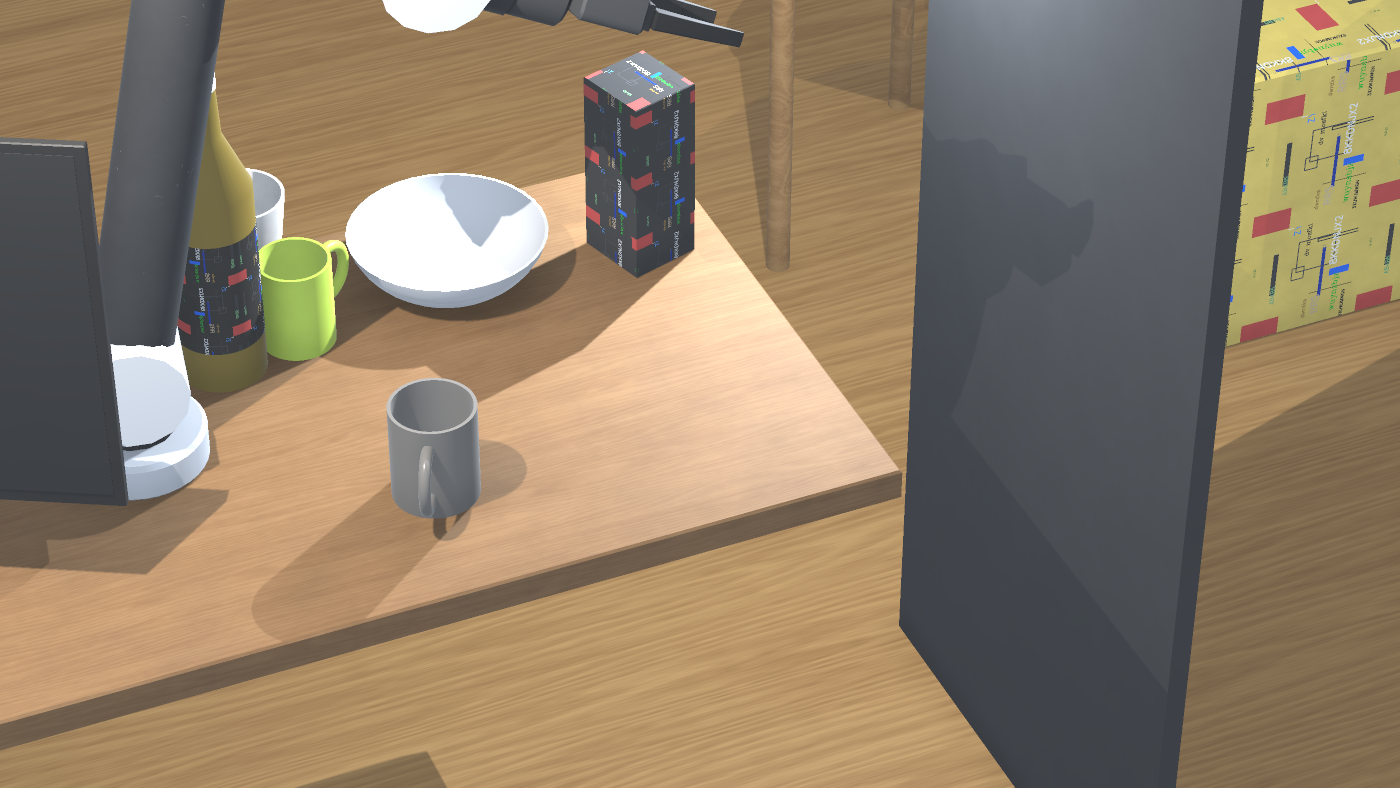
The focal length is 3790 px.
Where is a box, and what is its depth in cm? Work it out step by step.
Position in the image: (639, 163)
Edge pixels: (638, 52), (642, 274)
Span in pixels = √((642 - 638)² + (274 - 52)²) = 222 px
True span ≈ 19.7 cm
Distance from the camera = focal length · true span / span in pixels = 3790 · 19.7 / 222 = 336.3 cm
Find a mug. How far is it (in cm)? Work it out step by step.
Position in the image: (301, 295)
Edge pixels: (304, 238), (304, 359)
Span in pixels = 359 - 238 = 121 px
True span ≈ 10.4 cm
Distance from the camera = focal length · true span / span in pixels = 3790 · 10.4 / 121 = 325.8 cm
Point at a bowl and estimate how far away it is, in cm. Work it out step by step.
Position in the image: (447, 238)
Edge pixels: (346, 240), (546, 240)
Span in pixels = 546 - 346 = 200 px
True span ≈ 17.5 cm
Distance from the camera = focal length · true span / span in pixels = 3790 · 17.5 / 200 = 331.6 cm
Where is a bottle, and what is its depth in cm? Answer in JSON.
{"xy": [222, 274], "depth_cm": 313.7}
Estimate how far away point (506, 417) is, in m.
3.185
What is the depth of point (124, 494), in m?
2.959
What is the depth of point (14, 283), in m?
2.838
